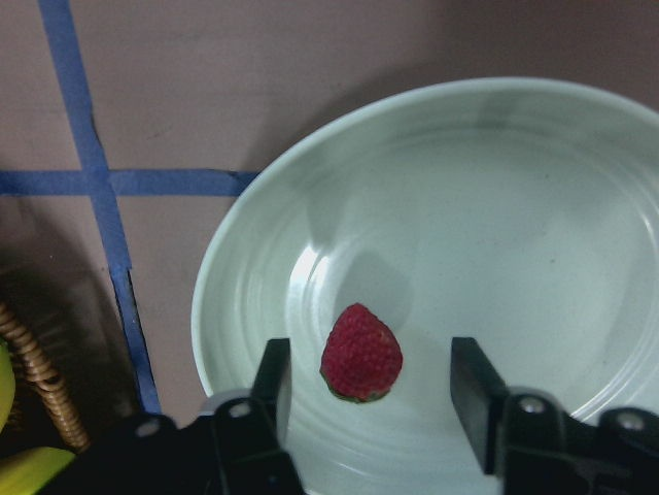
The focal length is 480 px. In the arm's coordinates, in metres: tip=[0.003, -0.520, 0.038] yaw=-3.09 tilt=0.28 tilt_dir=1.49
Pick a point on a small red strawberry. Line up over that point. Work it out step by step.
Small red strawberry: pixel (362, 358)
Going straight down, the gripper lands at: (372, 336)
Offset right in the picture ~ -0.003 m
Offset up in the picture ~ -0.007 m
Picture right, in the arm's axes = (cos(yaw), sin(yaw)) = (cos(-3.09), sin(-3.09)) = (-0.999, -0.052)
Picture up, in the arm's axes = (-sin(yaw), cos(yaw)) = (0.052, -0.999)
Move = offset right * picture right + offset up * picture up = -0.003 * (-0.999, -0.052) + (-0.007) * (0.052, -0.999) = (0.003, 0.007) m
New position = tip + move = (0.003, -0.520) + (0.003, 0.007) = (0.006, -0.513) m
Length of the move = sqrt(0.003**2 + 0.007**2) = 0.008 m
Lined up to begin with (within 0.02 m)? 0.008 < 0.02, so yes
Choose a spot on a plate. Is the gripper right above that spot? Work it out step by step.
Plate: pixel (481, 208)
Going straight down, the gripper lands at: (372, 336)
Offset right in the picture ~ 0.038 m
Offset up in the picture ~ 0.041 m
Picture right, in the arm's axes = (cos(yaw), sin(yaw)) = (cos(-3.09), sin(-3.09)) = (-0.999, -0.052)
Picture up, in the arm's axes = (-sin(yaw), cos(yaw)) = (0.052, -0.999)
Move = offset right * picture right + offset up * picture up = 0.038 * (-0.999, -0.052) + 0.041 * (0.052, -0.999) = (-0.036, -0.043) m
New position = tip + move = (0.003, -0.520) + (-0.036, -0.043) = (-0.033, -0.563) m
Length of the move = sqrt((-0.036)**2 + (-0.043)**2) = 0.056 m
Lined up (within 0.02 m)? 0.056 >= 0.02, so no
